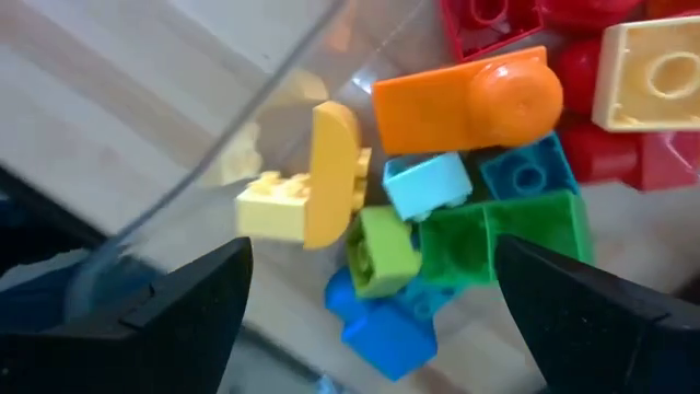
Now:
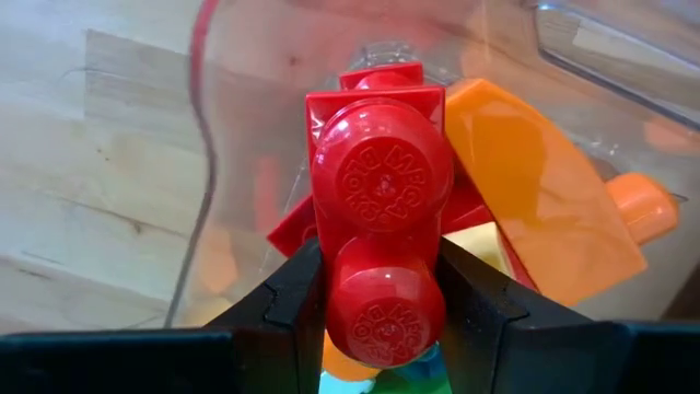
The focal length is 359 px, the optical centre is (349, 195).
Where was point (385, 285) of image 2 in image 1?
moved
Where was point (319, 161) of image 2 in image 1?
moved
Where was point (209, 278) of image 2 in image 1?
[309, 46]
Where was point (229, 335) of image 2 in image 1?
on the gripper
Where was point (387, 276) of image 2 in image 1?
moved
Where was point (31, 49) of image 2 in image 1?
out of view
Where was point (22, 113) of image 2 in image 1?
out of view
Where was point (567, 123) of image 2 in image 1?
out of view
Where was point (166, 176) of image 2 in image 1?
out of view
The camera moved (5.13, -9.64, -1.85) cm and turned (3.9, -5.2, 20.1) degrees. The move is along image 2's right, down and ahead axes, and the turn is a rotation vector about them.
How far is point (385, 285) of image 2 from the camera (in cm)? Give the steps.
Same point in image 1: it moved, so can't triangulate
Estimated depth ≈ 7.5 cm
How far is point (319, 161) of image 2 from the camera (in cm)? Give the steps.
Same point in image 1: it moved, so can't triangulate
Estimated depth ≈ 7.5 cm
